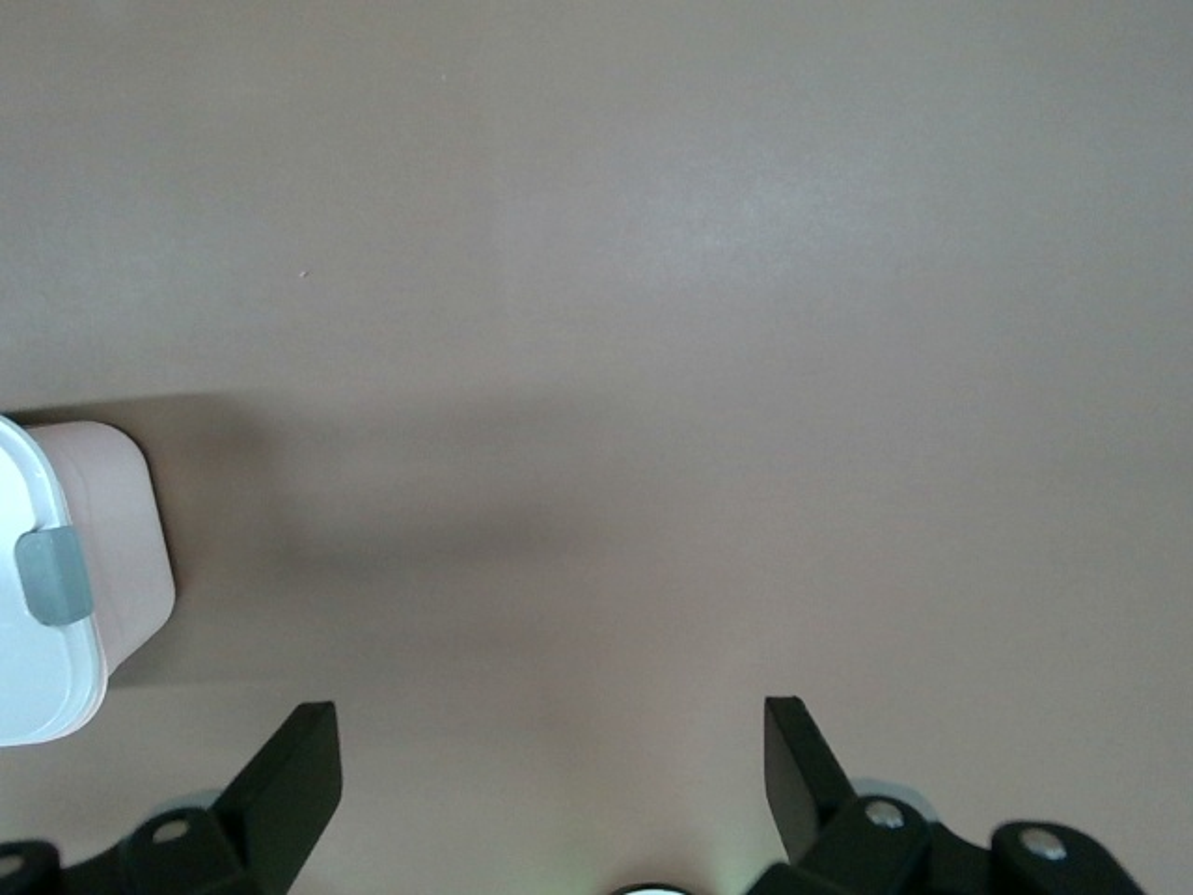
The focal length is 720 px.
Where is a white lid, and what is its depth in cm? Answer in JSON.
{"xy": [51, 653], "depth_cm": 48.4}
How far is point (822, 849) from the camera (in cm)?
10.2
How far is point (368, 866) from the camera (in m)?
0.70
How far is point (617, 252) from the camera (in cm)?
56.6
